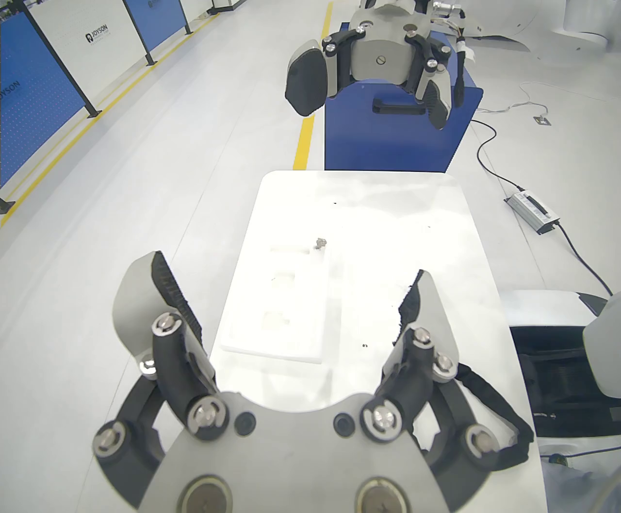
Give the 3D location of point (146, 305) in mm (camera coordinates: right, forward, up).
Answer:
(-57, 86, -17)

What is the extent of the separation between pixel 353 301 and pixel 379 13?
0.445 metres

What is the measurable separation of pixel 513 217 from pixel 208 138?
232.9 cm

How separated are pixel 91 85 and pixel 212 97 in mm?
1547

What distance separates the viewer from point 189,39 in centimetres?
380.8

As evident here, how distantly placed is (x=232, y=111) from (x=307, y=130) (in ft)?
2.778

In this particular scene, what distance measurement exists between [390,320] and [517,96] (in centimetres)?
299.1

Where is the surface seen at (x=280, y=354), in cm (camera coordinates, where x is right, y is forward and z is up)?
(-3.1, 42.3, -17.2)

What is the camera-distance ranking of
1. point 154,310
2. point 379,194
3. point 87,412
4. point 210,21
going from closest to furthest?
point 154,310, point 379,194, point 87,412, point 210,21

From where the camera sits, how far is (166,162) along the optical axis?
1.876 m

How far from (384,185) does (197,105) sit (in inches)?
100.42

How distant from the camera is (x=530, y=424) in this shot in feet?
1.157

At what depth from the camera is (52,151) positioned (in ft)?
7.306

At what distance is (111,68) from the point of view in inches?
106.18

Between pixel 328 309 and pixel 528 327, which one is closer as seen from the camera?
pixel 328 309

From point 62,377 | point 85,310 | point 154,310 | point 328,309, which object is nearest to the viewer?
point 154,310

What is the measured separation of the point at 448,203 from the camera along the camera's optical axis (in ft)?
2.059

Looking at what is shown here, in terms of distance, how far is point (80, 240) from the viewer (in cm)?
151.3

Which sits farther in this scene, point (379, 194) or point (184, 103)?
point (184, 103)

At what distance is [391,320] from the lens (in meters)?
0.477

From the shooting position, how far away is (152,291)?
88 mm

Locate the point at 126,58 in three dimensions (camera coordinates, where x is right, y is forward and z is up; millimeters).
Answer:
(-2317, 2872, 2733)

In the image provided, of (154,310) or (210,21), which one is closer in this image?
(154,310)
